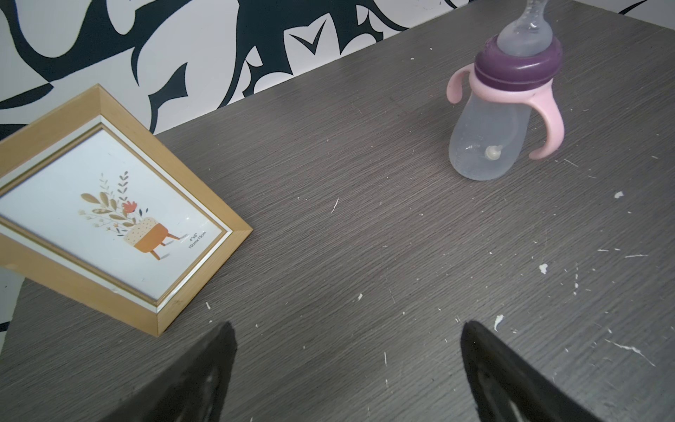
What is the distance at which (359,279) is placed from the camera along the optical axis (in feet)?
0.865

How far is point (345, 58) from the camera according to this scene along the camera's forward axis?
1.752 feet

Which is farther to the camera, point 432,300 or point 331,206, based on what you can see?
point 331,206

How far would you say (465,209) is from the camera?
0.958ft

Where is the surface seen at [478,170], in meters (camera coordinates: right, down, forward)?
(0.165, -0.037, 0.290)

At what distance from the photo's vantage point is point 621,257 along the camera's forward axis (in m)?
0.239

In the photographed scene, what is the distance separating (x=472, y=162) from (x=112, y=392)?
0.453m

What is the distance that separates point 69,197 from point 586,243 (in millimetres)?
500

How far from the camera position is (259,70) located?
19.62 inches

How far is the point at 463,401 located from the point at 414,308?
0.075 m

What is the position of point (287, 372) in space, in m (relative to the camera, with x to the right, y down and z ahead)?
(-0.054, 0.153, 0.226)

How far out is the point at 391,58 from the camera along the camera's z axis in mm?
507

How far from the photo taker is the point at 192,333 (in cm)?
25.7

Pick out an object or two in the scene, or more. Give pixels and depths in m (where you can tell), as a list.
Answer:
- pink handles [547,120]: 0.211 m
- purple collar [516,69]: 0.199 m
- clear nipple [525,36]

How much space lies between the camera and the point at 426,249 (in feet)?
0.890

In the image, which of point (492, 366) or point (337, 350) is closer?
point (492, 366)

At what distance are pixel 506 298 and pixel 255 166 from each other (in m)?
0.371
